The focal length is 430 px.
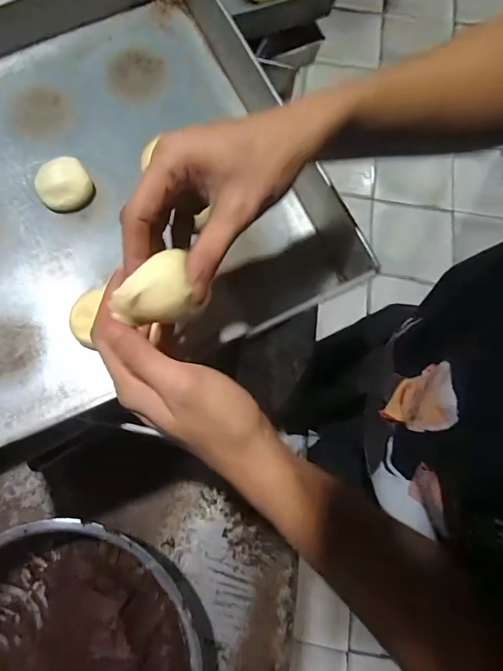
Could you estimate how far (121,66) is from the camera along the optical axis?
506 mm

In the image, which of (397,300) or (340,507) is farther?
(397,300)

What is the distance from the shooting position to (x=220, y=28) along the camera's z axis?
0.51m

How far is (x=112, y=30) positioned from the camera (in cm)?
50.6

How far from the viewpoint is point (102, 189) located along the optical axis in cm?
46.3

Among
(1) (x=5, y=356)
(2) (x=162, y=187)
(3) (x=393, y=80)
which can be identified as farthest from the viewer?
(1) (x=5, y=356)

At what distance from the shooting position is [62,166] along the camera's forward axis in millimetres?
425

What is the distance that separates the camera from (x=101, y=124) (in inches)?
19.35

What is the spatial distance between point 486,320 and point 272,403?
0.38 metres

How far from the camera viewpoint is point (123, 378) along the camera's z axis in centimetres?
26.2

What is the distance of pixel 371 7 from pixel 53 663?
106.10 inches

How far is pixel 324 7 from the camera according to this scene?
0.74 meters

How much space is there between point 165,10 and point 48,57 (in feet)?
0.52

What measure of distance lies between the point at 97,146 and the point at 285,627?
2.399 feet

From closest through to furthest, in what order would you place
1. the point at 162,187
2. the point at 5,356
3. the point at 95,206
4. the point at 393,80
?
the point at 162,187 → the point at 393,80 → the point at 5,356 → the point at 95,206

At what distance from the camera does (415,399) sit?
39.0 centimetres

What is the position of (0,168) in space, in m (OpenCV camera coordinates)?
(-0.290, -0.193, 0.443)

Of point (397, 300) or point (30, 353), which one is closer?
point (30, 353)

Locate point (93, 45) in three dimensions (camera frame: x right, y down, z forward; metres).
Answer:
(-0.201, -0.362, 0.500)

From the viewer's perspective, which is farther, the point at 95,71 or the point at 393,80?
the point at 95,71

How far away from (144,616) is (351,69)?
2.23m

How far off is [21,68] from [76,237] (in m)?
0.23

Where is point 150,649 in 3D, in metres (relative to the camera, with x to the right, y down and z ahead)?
(-0.149, 0.437, 0.598)
